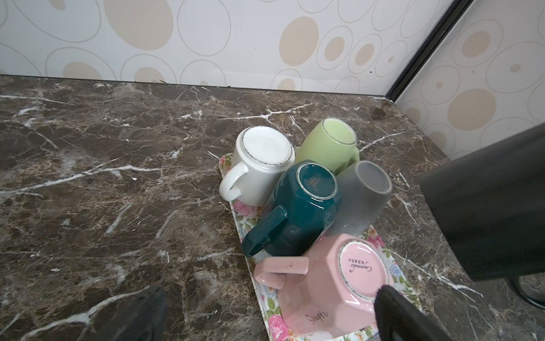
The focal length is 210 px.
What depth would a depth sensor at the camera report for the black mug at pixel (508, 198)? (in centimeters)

12.8 centimeters.

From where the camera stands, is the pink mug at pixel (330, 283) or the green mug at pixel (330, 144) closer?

The pink mug.

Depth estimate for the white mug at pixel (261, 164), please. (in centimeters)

26.4 centimeters.

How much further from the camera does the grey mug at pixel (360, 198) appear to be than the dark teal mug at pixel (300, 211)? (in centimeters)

4.7 centimeters.

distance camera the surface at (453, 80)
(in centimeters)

63.0 centimeters.

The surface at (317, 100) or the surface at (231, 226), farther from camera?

The surface at (317, 100).

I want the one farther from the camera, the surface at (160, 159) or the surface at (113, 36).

The surface at (113, 36).

